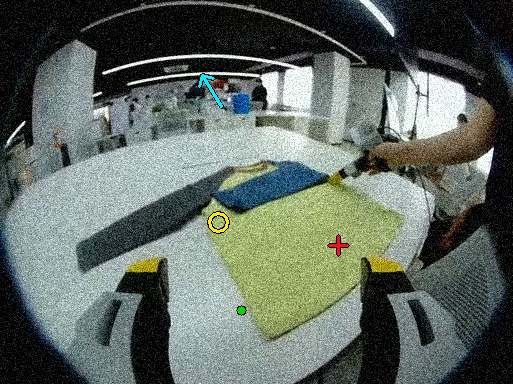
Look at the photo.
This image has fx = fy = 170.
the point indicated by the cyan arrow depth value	5296 millimetres
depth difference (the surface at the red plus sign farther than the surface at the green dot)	92 millimetres
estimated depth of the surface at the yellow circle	281 millimetres
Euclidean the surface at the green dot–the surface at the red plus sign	177 millimetres
